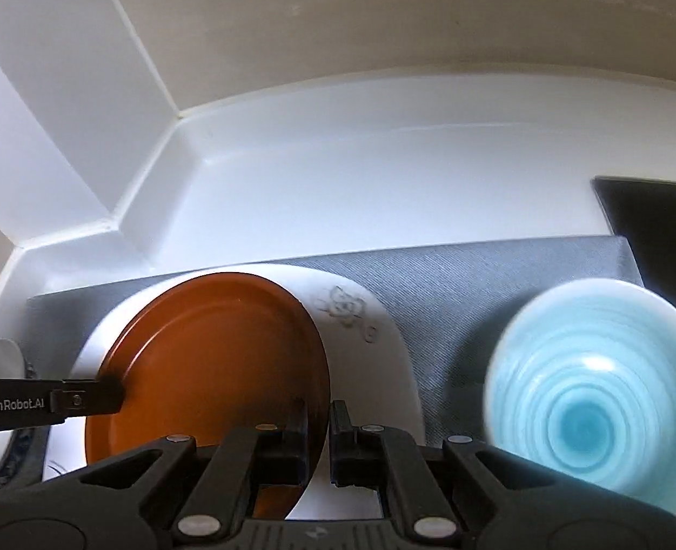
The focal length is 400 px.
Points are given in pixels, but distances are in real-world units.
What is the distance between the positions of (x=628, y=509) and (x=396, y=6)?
0.326m

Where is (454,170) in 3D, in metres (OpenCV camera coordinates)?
(0.089, -0.080, 0.294)

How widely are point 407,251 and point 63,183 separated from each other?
9.74 inches

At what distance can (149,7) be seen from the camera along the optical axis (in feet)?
0.848

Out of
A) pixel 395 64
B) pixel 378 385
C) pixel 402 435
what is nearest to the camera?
pixel 402 435

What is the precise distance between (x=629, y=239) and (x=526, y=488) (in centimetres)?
23.7

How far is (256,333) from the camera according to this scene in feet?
0.568

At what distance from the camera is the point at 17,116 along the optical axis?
0.619 feet

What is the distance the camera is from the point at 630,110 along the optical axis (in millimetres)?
274

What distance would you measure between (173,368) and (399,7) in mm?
293

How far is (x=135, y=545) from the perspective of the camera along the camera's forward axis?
4.4 centimetres

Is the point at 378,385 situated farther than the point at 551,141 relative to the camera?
No

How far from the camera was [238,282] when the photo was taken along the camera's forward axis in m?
0.179

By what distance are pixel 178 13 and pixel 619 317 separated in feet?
1.215

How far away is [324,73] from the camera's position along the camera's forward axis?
318mm

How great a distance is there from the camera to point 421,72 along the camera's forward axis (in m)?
0.300

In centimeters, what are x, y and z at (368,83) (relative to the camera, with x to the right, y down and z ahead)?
(2.7, -16.1, 31.2)

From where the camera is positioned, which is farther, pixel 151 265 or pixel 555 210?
pixel 151 265

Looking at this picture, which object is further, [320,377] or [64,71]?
[64,71]

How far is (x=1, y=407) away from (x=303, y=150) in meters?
0.305

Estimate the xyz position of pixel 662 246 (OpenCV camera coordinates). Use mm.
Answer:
(226, -26, 214)

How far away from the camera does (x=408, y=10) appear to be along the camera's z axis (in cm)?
26.2

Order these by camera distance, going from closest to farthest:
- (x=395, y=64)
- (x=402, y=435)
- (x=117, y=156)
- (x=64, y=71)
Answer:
(x=402, y=435) → (x=64, y=71) → (x=117, y=156) → (x=395, y=64)
